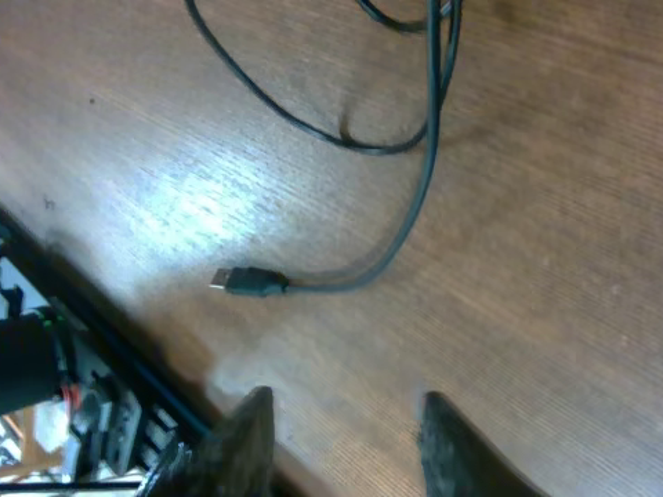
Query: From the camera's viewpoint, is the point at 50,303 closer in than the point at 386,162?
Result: no
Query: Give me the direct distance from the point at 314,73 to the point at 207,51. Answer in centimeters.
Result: 7.7 cm
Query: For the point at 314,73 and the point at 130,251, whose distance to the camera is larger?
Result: the point at 130,251
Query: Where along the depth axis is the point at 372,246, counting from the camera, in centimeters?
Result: 20.7 cm
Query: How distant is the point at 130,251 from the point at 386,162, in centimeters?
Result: 20.5 cm
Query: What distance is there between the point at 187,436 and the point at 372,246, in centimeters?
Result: 17.0 cm
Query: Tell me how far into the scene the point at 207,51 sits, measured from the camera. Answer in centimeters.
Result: 25.4 cm
